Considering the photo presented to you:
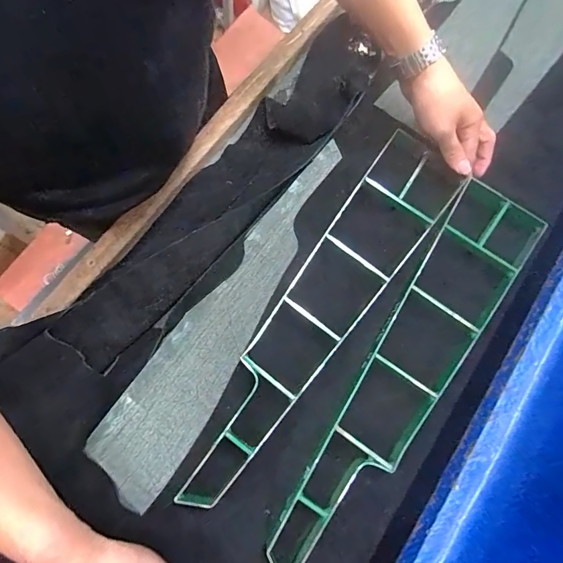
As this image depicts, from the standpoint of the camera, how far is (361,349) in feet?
1.490

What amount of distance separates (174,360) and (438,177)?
1.362 ft

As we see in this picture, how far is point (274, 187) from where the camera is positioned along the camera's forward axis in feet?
1.681

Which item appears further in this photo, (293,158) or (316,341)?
(293,158)

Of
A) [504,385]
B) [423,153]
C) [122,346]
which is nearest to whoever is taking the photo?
[504,385]

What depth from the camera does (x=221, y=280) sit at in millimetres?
472

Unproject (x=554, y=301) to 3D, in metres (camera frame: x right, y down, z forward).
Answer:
(0.256, 0.019, 0.374)

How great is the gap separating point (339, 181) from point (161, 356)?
30.9 cm

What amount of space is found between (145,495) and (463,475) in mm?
306

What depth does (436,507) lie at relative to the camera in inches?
12.96

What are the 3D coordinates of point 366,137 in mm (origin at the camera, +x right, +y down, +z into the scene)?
(116, -194, 539)

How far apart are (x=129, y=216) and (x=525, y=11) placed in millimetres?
678

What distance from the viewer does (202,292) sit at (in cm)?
46.8

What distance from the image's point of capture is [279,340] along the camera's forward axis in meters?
0.452

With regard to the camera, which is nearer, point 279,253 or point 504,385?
point 504,385

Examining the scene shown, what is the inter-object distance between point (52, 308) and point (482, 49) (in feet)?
2.295

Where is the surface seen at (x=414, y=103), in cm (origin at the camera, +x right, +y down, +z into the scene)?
(15.3, -20.5, 45.9)

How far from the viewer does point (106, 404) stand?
43.4 centimetres

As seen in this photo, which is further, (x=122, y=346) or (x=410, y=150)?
(x=410, y=150)

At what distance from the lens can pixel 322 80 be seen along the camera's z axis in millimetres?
556

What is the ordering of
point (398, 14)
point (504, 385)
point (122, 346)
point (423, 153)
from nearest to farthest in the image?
point (504, 385) → point (398, 14) → point (122, 346) → point (423, 153)

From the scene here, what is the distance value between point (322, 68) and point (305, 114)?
87 millimetres

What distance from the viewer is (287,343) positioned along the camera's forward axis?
450 mm
